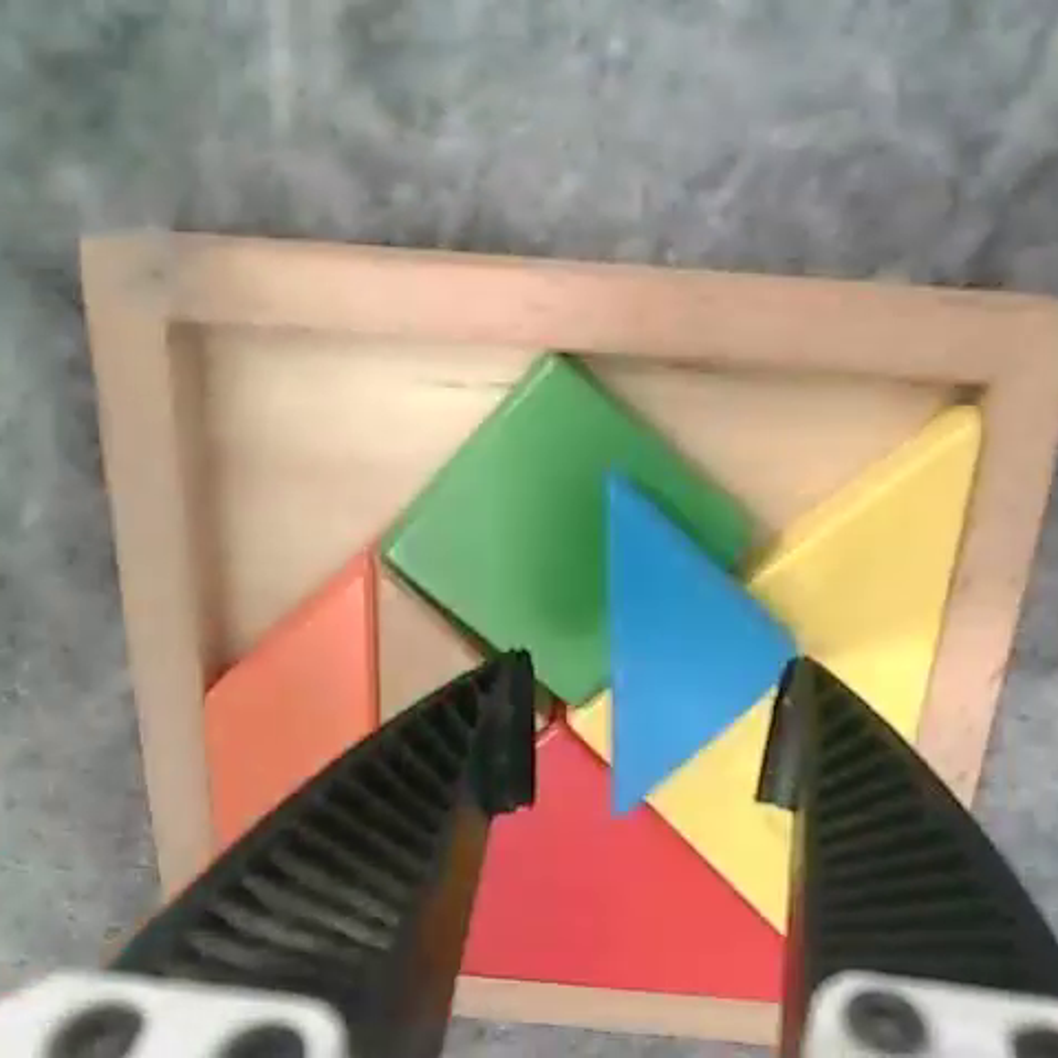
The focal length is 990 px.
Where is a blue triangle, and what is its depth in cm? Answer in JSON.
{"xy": [682, 629], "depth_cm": 12.7}
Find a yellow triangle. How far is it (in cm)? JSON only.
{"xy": [893, 554], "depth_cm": 13.1}
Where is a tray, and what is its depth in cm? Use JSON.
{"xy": [131, 554], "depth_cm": 13.6}
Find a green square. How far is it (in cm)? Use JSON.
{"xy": [516, 532], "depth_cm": 13.0}
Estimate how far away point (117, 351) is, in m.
0.125
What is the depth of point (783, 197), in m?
0.123
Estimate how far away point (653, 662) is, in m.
0.129
